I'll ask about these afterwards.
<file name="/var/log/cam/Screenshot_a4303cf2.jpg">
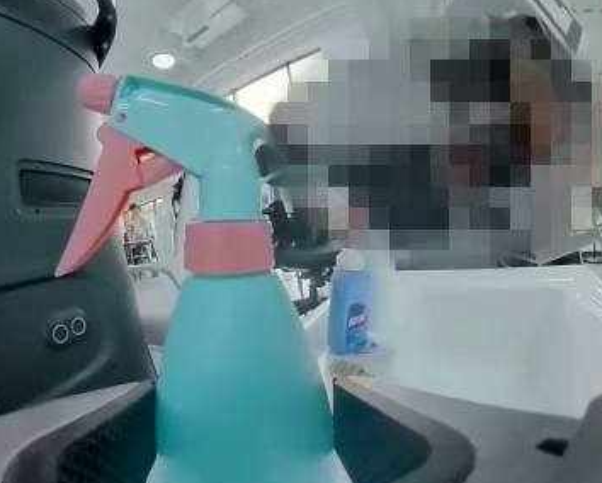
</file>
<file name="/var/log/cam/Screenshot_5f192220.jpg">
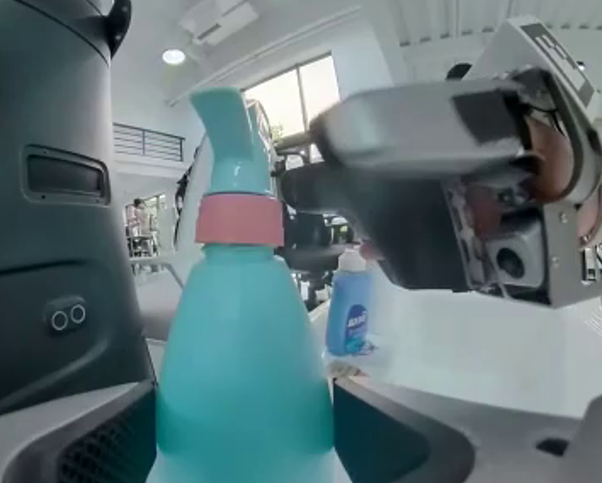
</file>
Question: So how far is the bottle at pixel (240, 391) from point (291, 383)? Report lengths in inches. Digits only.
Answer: 0.6

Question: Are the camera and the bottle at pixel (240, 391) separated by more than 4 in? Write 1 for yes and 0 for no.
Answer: 0

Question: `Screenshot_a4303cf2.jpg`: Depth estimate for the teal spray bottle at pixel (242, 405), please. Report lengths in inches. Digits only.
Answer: 2.4

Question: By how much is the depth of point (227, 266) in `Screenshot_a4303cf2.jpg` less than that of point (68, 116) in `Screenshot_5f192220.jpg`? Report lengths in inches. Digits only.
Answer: 5.6

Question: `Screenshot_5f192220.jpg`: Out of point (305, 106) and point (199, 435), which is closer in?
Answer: point (199, 435)

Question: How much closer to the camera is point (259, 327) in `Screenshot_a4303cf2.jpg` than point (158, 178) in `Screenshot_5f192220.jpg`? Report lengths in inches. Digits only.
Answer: 219.9

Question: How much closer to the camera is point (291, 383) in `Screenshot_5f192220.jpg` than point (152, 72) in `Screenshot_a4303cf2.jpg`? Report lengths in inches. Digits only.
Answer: 183.5

